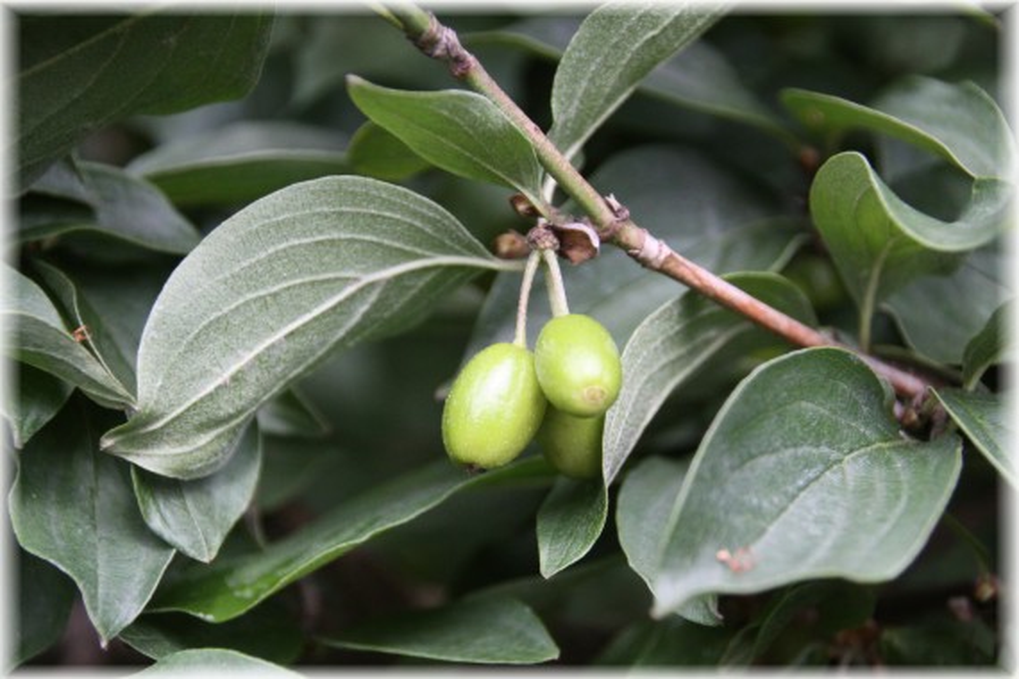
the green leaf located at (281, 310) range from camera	24 centimetres
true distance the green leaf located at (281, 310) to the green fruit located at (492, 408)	3 centimetres
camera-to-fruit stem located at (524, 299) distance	24 centimetres
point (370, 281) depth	25 centimetres
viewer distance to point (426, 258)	25 centimetres
